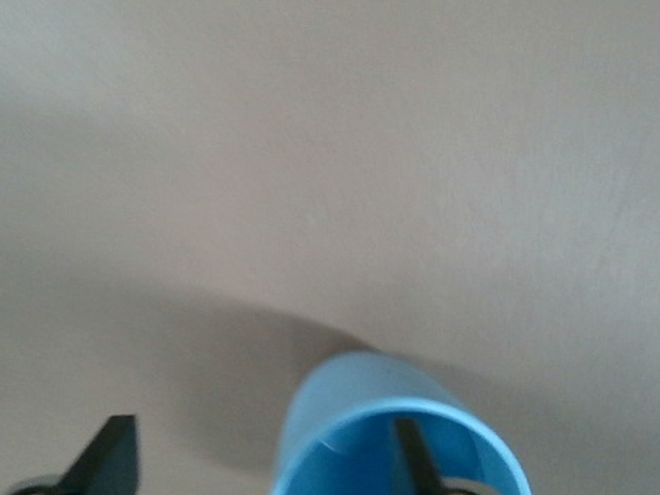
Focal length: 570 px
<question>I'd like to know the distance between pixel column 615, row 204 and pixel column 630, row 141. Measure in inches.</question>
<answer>1.1</answer>
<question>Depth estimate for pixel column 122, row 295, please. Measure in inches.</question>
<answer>9.4</answer>
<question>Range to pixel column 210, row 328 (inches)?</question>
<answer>9.5</answer>
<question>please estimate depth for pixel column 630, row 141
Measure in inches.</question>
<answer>9.6</answer>
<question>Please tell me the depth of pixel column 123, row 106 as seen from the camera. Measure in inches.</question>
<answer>9.0</answer>
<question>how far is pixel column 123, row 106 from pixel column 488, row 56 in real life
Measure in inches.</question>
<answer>5.9</answer>
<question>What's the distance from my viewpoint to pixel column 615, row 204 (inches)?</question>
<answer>9.7</answer>
